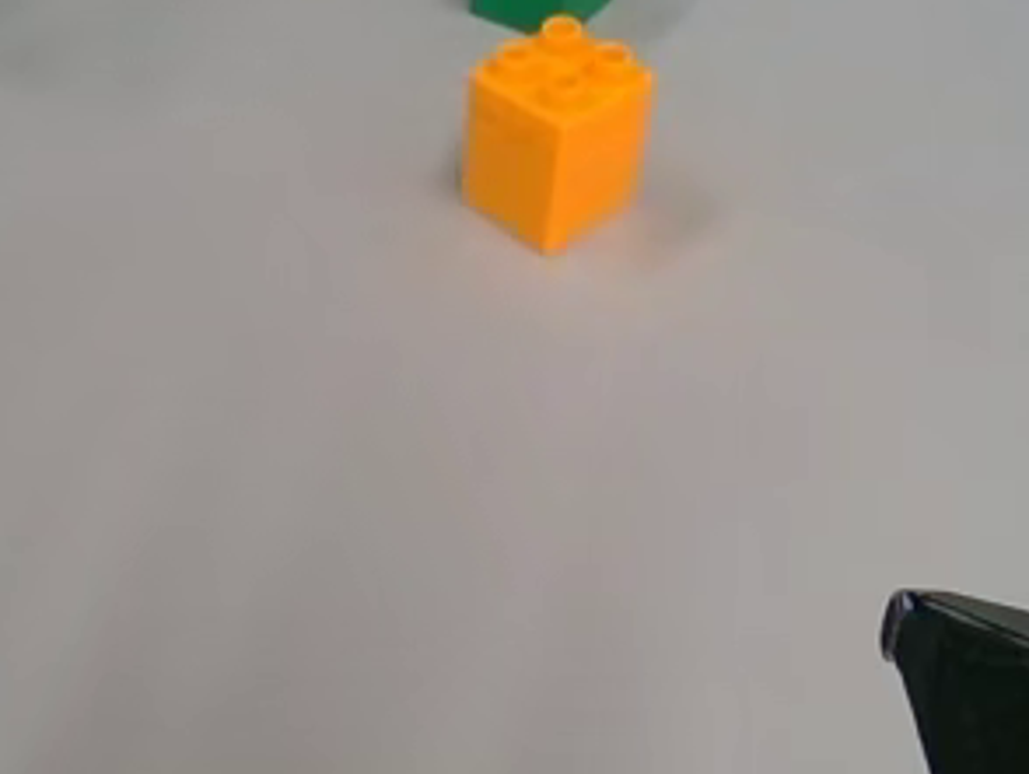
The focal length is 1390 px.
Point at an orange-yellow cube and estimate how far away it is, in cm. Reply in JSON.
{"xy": [558, 99], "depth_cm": 30.4}
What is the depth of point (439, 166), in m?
0.354
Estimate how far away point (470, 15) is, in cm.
39.6
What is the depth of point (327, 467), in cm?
28.9
